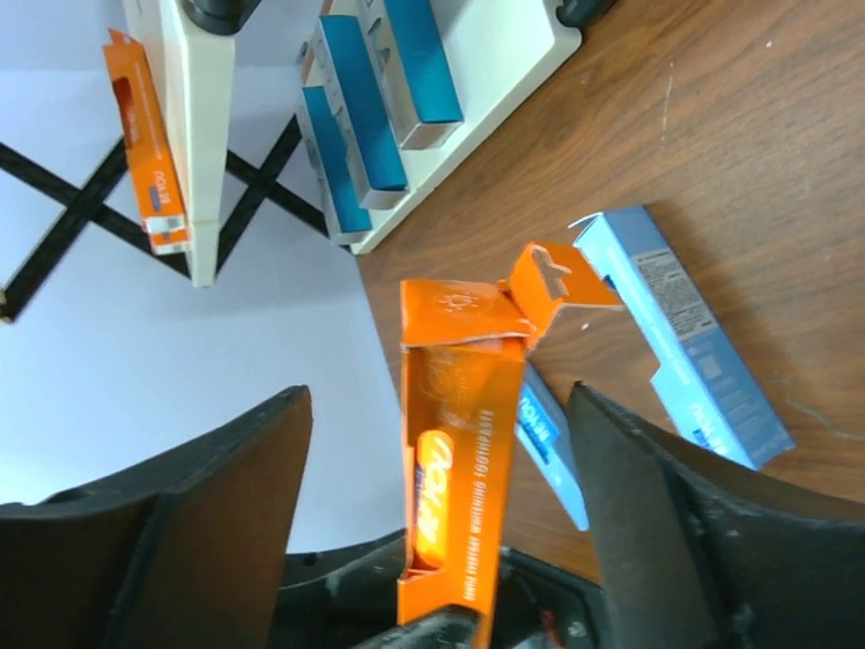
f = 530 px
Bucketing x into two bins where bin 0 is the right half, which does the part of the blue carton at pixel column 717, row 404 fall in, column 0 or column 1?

Column 0.

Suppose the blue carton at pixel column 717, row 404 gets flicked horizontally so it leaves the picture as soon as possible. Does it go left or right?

Right.

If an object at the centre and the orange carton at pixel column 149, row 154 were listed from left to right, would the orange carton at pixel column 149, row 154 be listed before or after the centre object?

Before.

